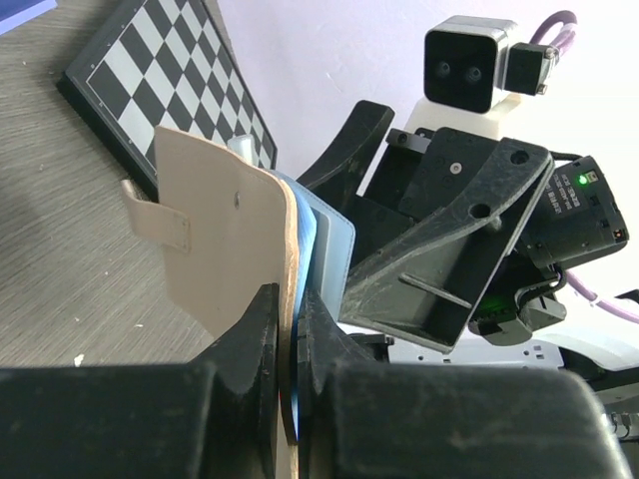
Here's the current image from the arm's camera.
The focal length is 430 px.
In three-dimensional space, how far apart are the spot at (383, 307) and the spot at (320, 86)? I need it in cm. 59.2cm.
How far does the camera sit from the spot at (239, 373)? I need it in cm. 7.3cm.
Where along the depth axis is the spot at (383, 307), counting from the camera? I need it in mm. 175mm.
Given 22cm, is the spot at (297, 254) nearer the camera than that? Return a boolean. True
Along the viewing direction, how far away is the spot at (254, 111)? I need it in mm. 641mm.
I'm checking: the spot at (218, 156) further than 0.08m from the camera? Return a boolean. True
